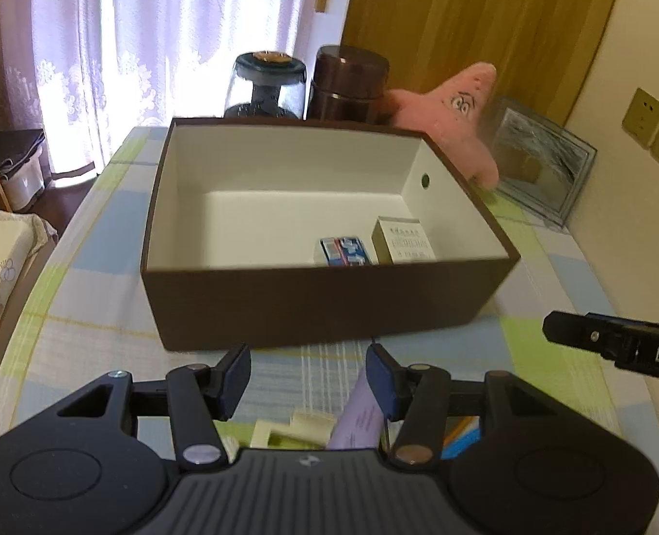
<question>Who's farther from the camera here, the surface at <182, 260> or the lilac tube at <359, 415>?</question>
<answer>surface at <182, 260></answer>
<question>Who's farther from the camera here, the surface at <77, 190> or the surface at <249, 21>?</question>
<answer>surface at <77, 190></answer>
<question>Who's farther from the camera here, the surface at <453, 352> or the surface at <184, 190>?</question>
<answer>surface at <184, 190></answer>
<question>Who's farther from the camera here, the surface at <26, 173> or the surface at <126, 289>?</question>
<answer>surface at <26, 173></answer>
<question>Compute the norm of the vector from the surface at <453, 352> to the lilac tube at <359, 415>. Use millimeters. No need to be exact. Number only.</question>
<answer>162</answer>
